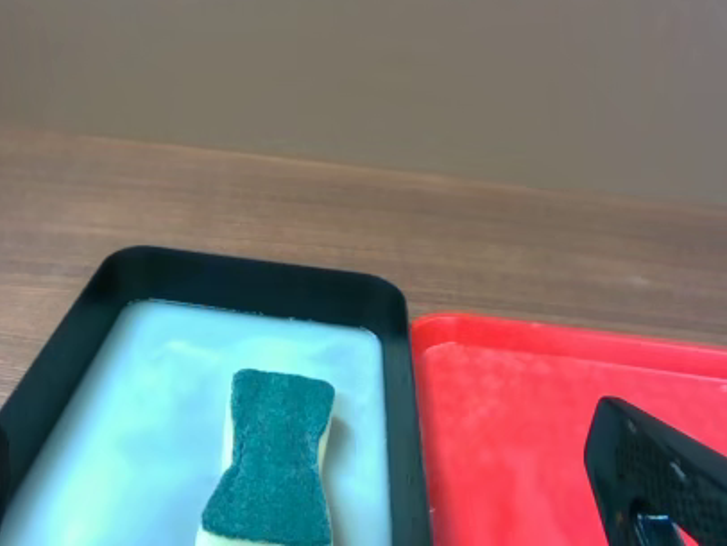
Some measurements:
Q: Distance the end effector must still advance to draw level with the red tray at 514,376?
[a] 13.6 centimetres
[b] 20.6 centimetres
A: b
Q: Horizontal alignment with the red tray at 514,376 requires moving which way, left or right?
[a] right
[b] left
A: a
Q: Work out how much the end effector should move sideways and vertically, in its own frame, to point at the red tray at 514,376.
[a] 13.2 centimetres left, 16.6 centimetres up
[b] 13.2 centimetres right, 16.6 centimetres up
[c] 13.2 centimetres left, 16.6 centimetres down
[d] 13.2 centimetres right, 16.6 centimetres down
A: d
